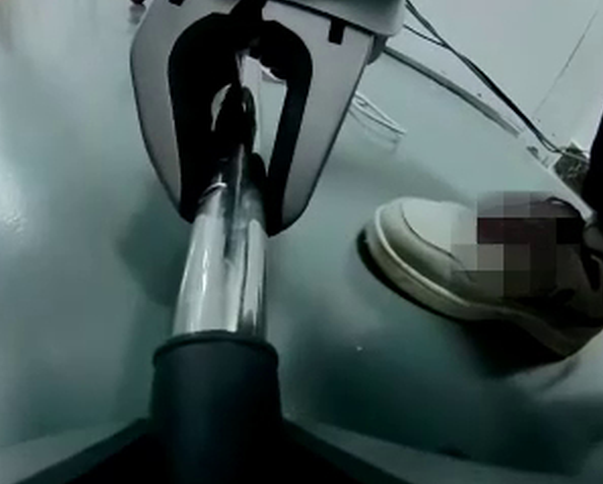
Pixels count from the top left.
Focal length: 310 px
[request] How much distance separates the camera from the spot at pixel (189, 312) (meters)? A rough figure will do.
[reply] approx. 0.09 meters
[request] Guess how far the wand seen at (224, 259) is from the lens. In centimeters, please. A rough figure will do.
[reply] approx. 11 centimeters
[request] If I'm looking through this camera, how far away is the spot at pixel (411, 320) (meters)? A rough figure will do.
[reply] approx. 0.25 meters
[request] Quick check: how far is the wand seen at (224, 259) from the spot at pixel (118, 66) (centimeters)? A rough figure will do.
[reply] approx. 49 centimeters
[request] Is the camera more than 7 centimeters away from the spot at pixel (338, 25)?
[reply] yes
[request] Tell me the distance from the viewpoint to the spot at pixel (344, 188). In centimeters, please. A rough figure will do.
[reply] approx. 34 centimeters
